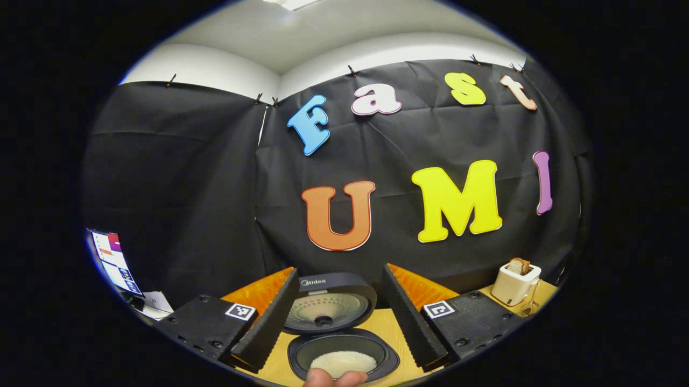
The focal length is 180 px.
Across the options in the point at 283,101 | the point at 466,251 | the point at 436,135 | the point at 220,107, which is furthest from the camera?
the point at 283,101

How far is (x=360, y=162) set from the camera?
679 mm

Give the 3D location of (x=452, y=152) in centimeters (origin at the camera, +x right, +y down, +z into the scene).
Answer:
(38.6, -17.4, 49.4)

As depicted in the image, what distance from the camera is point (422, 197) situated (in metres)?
0.55

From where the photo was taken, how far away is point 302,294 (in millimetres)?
199

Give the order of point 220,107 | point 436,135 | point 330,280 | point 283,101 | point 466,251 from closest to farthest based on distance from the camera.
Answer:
point 330,280
point 466,251
point 436,135
point 220,107
point 283,101

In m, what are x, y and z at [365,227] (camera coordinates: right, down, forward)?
(0.082, 0.136, 0.627)

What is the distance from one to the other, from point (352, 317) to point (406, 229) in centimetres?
38.5

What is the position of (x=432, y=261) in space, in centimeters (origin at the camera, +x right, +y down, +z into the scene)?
(31.4, 26.4, 50.2)

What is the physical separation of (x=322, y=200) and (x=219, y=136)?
66.6 centimetres

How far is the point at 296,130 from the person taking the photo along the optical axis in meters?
0.84

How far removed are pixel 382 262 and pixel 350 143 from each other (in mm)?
566

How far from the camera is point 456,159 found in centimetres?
48.7

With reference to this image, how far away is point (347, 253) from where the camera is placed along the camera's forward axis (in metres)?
0.63

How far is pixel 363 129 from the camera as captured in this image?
684 mm

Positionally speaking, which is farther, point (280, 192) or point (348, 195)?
point (280, 192)

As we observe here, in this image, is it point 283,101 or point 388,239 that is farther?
point 283,101

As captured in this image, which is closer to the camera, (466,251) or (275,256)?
(466,251)

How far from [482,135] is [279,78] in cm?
199.2

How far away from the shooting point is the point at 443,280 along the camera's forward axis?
1.545ft

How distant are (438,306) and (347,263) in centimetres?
61.2

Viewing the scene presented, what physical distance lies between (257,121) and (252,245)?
0.83m

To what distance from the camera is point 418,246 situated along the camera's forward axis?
0.53 m
